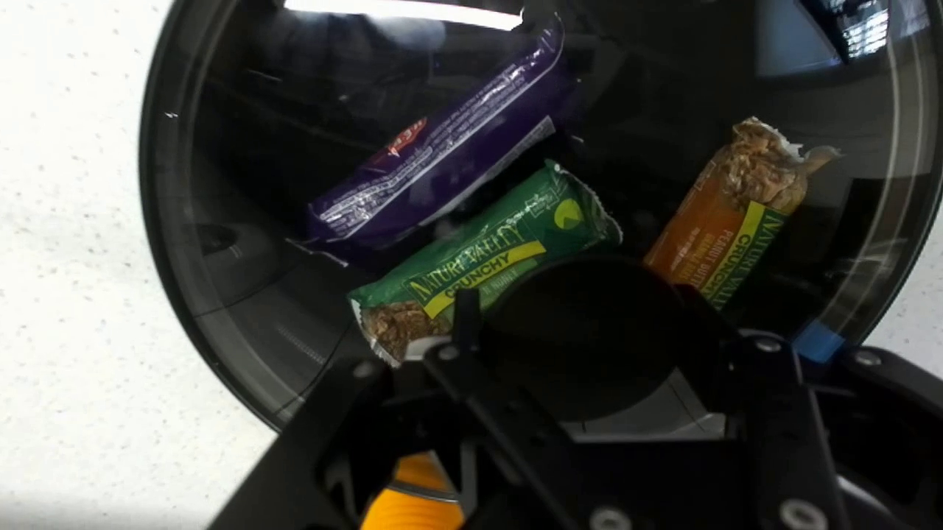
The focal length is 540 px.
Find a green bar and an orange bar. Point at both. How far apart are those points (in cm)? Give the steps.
Green bar: at (493, 249), depth ≈ 24.4 cm
Orange bar: at (722, 227), depth ≈ 24.1 cm
Difference across the image ≈ 10.3 cm
Depth difference = 24.4 - 24.1 = 0.3 cm
Straight-line distance = √(difference across the image² + depth difference²) = √(10.3² + 0.3²) = 10.3 cm
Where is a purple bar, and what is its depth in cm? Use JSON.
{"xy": [435, 154], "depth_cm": 21.8}
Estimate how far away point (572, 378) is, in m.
0.151
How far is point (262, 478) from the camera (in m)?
0.085
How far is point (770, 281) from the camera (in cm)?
26.5
